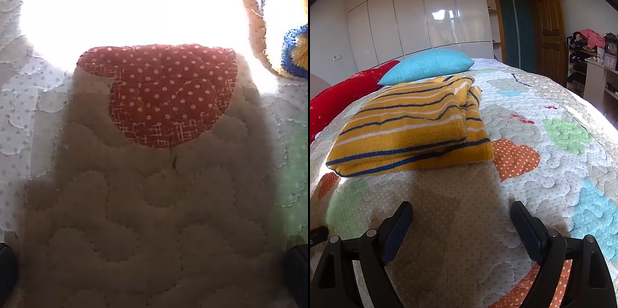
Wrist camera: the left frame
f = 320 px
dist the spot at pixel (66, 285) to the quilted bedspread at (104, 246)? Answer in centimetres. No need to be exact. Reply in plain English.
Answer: The distance from the spot at pixel (66, 285) to the quilted bedspread at (104, 246) is 2 centimetres.
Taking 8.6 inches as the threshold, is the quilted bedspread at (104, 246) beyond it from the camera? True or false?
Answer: False
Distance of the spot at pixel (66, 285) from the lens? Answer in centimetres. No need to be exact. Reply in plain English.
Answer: The spot at pixel (66, 285) lies at roughly 10 centimetres from the camera.
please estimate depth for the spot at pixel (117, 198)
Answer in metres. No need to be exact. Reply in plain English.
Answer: Along the camera's viewing axis, the spot at pixel (117, 198) is 0.12 metres out.
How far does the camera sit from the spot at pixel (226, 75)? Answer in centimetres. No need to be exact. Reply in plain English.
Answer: In camera coordinates, the spot at pixel (226, 75) has a depth of 15 centimetres.
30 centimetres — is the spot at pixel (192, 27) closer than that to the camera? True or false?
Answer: True
